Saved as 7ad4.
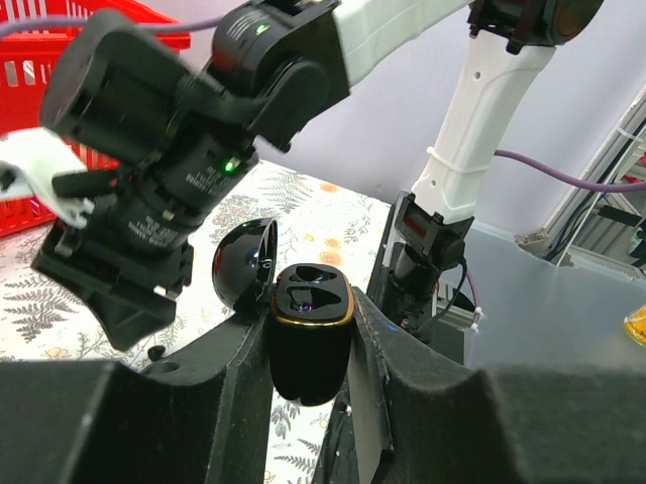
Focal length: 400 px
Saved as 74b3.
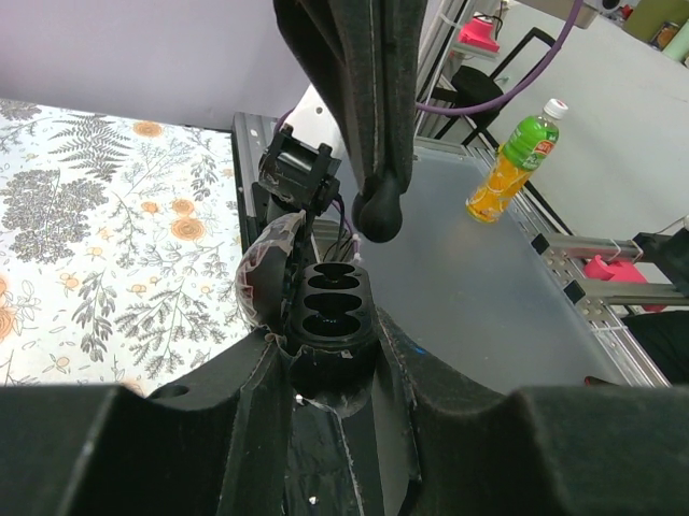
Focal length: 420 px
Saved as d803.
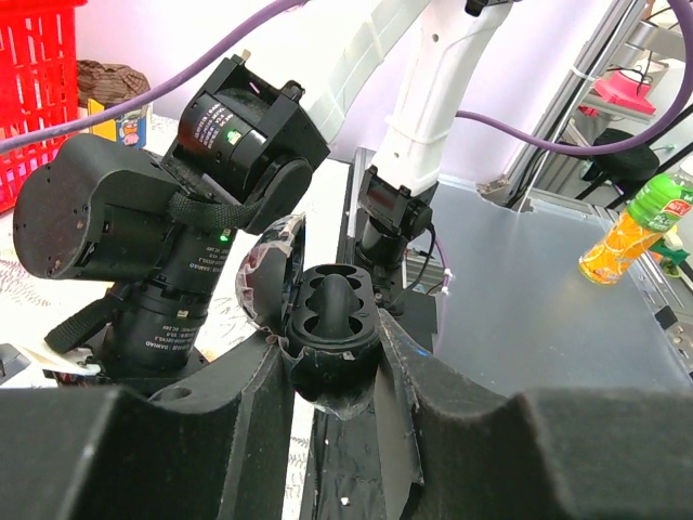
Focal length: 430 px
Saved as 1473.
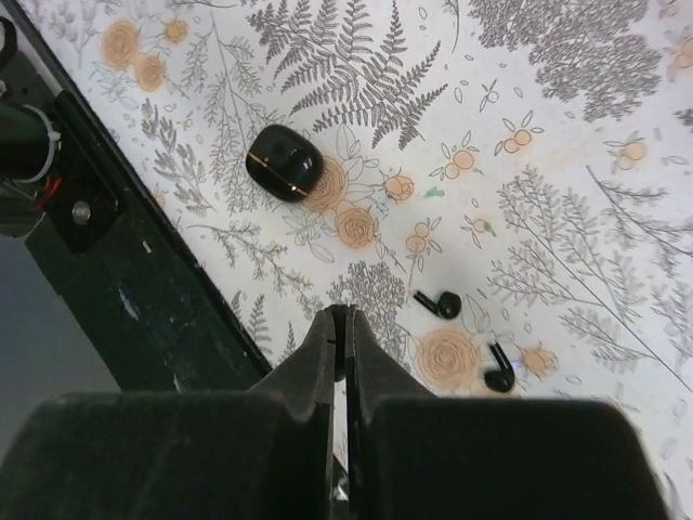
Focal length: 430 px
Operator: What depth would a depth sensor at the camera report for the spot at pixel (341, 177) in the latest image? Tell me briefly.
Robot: 29.4 centimetres, roughly.
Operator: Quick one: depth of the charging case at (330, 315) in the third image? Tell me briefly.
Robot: About 10.9 centimetres from the camera.
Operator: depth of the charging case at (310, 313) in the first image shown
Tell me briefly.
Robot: Somewhere near 11.4 centimetres.
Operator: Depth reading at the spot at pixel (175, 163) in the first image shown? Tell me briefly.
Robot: About 24.1 centimetres from the camera.
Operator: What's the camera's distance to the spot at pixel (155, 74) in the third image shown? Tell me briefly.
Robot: 72.5 centimetres, roughly.
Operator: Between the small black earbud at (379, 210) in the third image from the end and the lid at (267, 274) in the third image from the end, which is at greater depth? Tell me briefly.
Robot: Farther: the small black earbud
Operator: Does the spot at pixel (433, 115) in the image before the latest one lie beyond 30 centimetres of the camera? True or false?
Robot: True.
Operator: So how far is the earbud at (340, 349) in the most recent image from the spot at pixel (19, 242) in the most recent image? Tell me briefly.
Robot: Estimated: 42.0 centimetres.
